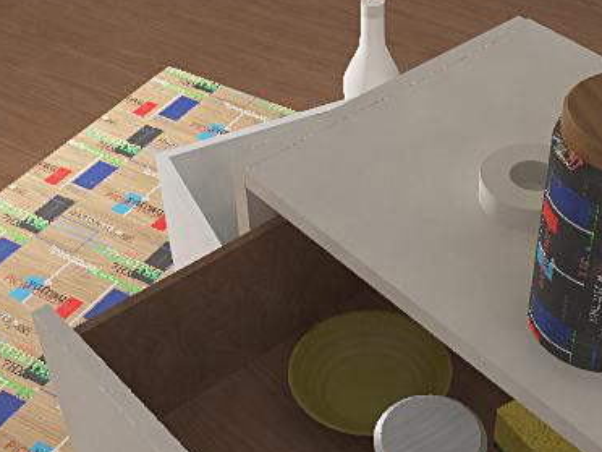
For this image, determine the depth of the spot at [225, 229]. Report lengths in cm. Tell me briefly.
Answer:
134.1 centimeters, roughly.
Check which of the spot at [554, 196] and the bowl at pixel [364, 368] is farther from the camera. Answer in a sentence.
Answer:
The bowl at pixel [364, 368] is more distant.
Relative to the spot at [465, 426], how far back does the spot at [355, 352] sit? Report lengths in cm. Tell me briefly.
Answer:
Something like 20.2 centimeters.
Camera-to-spot at [351, 371] range? Report lengths in cm. Tell me briefly.
Answer:
Around 80.2 centimeters.
Estimate the camera's range to the spot at [230, 201]. Report lengths in cm. Tell me briefly.
Answer:
Roughly 131.7 centimeters from the viewpoint.
Can you tell how far the spot at [510, 415] is from the camera? Report lengths in cm. Answer in a sentence.
Answer:
The camera is 71.7 centimeters from the spot at [510, 415].
need distance the bowl at pixel [364, 368] to the spot at [230, 201]
Report lengths in cm. Tell me briefly.
Answer:
~54.8 centimeters
Between the spot at [554, 196] and the spot at [225, 229], what's the distance? Report lengths in cm. Tell me briefly.
Answer:
About 84.1 centimeters, straight-line.
